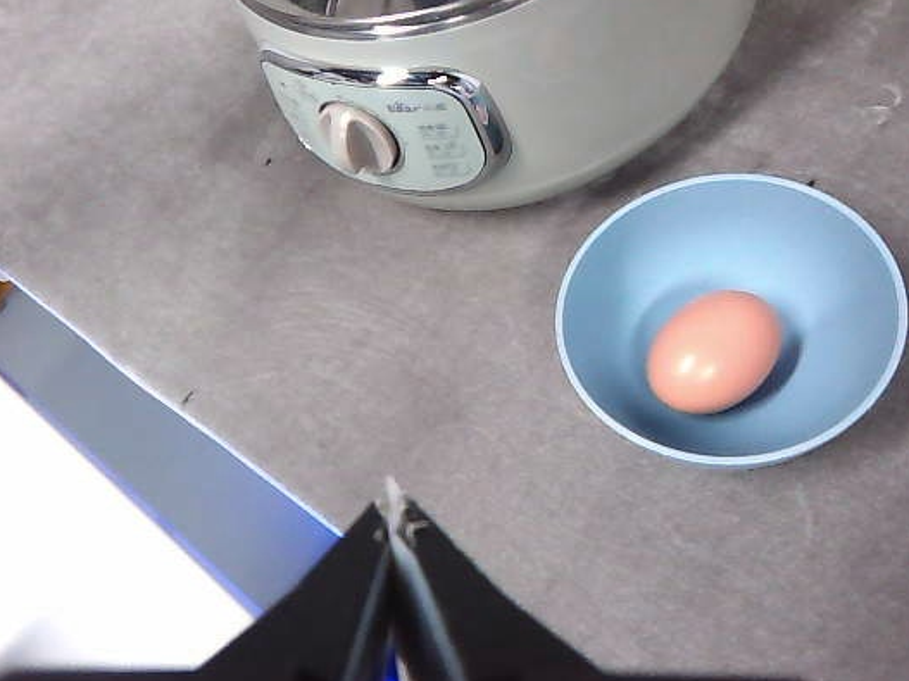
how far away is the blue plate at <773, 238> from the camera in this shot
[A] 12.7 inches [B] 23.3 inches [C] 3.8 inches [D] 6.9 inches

A

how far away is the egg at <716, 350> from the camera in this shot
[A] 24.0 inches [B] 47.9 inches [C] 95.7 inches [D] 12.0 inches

D

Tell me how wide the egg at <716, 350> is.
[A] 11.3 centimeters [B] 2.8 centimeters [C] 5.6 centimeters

C

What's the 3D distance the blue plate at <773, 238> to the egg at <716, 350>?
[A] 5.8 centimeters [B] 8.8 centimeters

A

